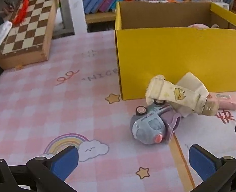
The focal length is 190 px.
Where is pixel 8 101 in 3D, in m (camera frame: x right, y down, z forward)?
(-0.223, 0.009, 0.338)

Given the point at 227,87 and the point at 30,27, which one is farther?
the point at 30,27

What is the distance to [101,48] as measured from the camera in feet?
1.55

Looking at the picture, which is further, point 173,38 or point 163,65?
point 163,65

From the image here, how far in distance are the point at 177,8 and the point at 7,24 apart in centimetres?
46.4

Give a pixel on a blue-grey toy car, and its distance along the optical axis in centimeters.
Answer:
(150,126), 21.3 centimeters

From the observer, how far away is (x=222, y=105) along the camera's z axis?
0.846 feet

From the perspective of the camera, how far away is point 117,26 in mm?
251

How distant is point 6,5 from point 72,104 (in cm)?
65.8

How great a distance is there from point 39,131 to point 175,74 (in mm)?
222

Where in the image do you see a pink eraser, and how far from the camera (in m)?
[223, 101], 0.255 m

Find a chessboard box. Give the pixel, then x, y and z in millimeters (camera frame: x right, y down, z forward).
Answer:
[30,30], at (-237, -174, 448)

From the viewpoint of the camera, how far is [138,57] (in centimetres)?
25.5

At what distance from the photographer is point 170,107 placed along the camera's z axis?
9.04 inches

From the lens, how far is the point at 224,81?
28.0 centimetres

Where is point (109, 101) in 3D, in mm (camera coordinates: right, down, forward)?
(-13, 9, 308)

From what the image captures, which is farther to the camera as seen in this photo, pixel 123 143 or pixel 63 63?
pixel 63 63

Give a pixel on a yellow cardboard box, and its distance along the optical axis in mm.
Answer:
[187,58], 255 mm

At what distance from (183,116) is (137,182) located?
4.39 inches

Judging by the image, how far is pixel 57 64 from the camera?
1.410 feet

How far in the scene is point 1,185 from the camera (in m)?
0.06
